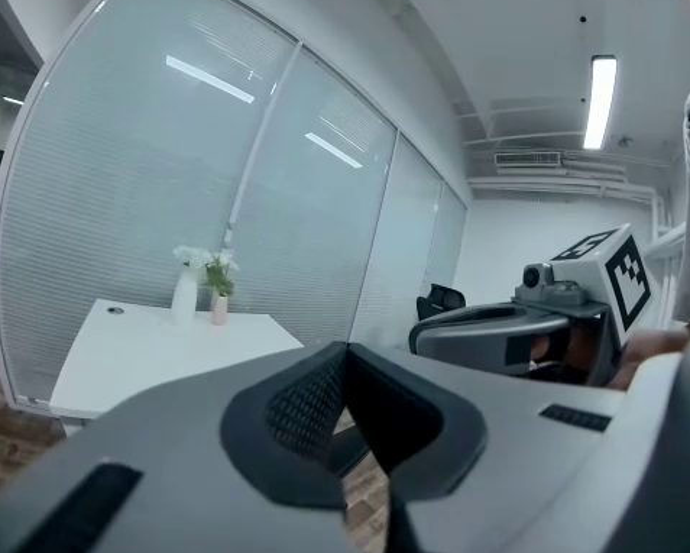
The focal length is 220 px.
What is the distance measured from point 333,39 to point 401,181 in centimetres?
125.6

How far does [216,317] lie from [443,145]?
2.752 m

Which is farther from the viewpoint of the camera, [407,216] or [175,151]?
[407,216]

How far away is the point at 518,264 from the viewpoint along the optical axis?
2.650m

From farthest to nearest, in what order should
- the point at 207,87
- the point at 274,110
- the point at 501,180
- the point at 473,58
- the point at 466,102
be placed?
the point at 501,180, the point at 466,102, the point at 473,58, the point at 274,110, the point at 207,87

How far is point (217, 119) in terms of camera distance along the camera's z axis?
775mm

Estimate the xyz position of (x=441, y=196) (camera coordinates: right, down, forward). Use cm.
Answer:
(117.3, -94.2, 236.5)

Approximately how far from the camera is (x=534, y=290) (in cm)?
14.5

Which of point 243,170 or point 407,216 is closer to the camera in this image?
point 243,170

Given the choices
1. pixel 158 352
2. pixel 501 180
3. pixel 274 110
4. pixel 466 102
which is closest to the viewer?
pixel 158 352

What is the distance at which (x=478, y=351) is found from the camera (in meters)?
0.113

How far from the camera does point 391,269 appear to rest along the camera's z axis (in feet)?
6.462

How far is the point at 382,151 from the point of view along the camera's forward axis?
1.546 metres

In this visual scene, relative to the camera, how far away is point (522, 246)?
2.623 m

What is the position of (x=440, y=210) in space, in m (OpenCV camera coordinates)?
(1.157, -0.772, 2.413)

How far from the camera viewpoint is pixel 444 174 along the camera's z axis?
229.9cm

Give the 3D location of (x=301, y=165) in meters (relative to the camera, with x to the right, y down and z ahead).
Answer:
(-0.256, -0.637, 1.145)

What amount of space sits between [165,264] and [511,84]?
3.305 metres

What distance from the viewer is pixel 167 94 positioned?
58.4 cm

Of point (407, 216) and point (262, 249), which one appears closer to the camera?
point (262, 249)

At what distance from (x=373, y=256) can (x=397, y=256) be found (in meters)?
0.340

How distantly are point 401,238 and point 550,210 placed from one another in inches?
101.13

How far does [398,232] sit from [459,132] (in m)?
1.989
